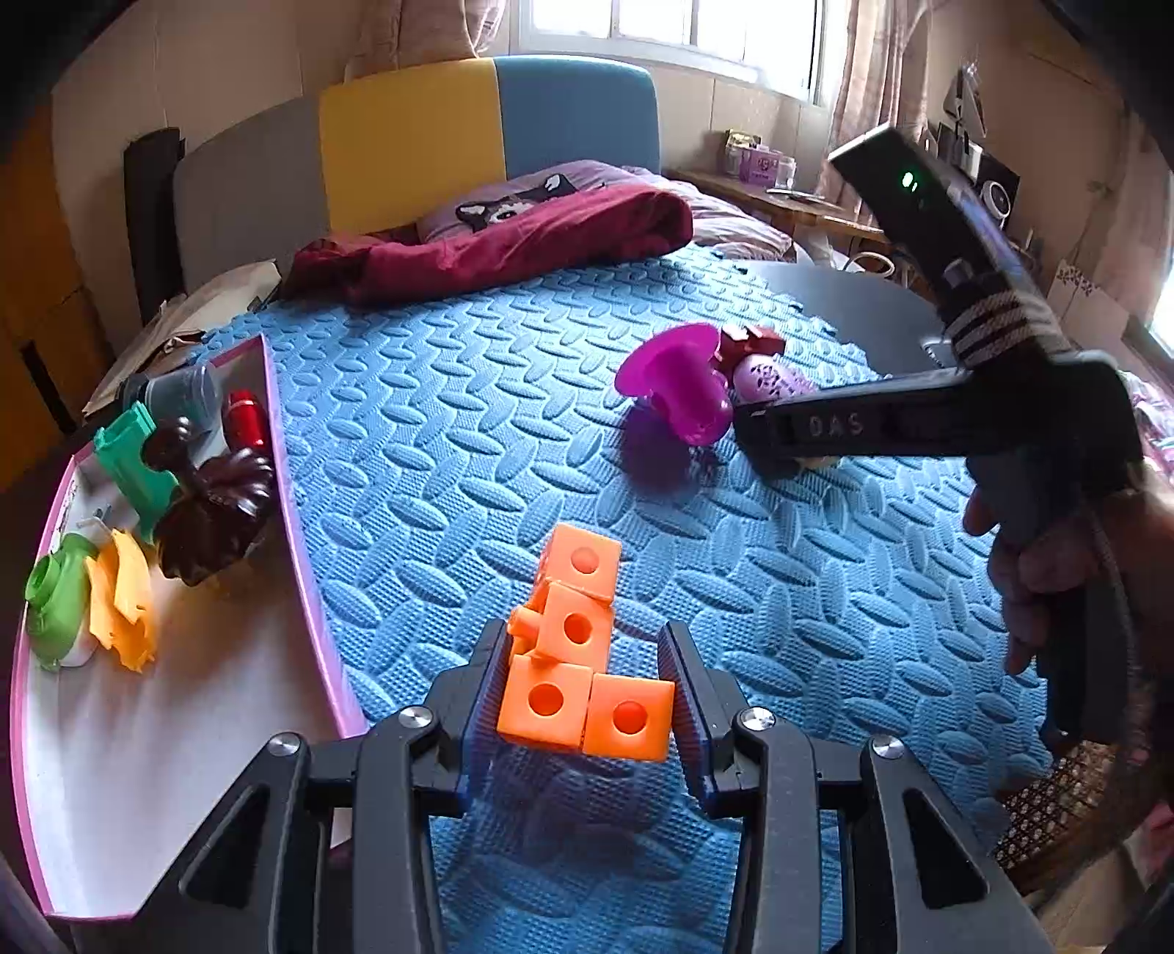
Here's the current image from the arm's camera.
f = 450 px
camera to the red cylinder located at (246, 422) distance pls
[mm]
It's roughly 175 millimetres from the lens.

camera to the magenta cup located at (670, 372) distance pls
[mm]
It's roughly 191 millimetres from the lens.

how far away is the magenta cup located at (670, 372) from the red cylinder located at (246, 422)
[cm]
Around 20.7 centimetres, point to point.

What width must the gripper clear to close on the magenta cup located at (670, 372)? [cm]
About 4.7 centimetres, judging by the image.

